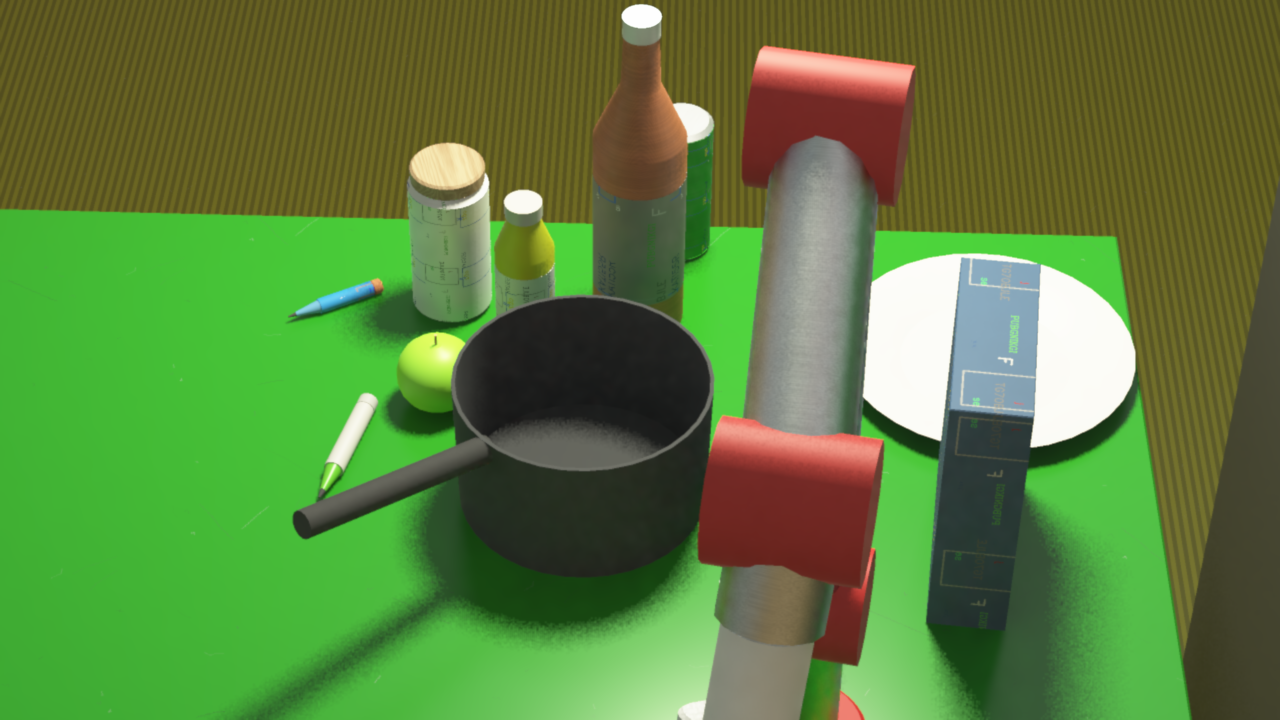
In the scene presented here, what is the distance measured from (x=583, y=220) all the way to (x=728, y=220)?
0.195 meters

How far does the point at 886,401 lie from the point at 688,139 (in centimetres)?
27.5

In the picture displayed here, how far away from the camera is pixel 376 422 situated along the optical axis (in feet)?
7.615

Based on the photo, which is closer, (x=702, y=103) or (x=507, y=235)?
(x=507, y=235)

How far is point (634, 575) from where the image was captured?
2196mm

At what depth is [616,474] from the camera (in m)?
2.123

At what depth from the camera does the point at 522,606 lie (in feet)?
7.123

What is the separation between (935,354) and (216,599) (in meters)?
0.629

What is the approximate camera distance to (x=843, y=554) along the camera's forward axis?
1.504 meters

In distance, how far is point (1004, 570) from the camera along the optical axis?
83.28 inches

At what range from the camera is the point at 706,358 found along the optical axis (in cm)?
221.0

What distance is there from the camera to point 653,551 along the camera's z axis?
2.199m

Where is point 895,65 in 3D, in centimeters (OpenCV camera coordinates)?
(14.5, -16.7, 163.5)

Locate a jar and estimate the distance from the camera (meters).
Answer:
(449,232), 2.342 meters

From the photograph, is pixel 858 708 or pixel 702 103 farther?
pixel 702 103

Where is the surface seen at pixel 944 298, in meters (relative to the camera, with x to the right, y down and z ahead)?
(0.256, -0.052, 2.433)

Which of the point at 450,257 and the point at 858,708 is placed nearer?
the point at 858,708

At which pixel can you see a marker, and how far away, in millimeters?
(348, 440), 2283 millimeters

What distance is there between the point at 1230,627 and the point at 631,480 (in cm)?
76.3
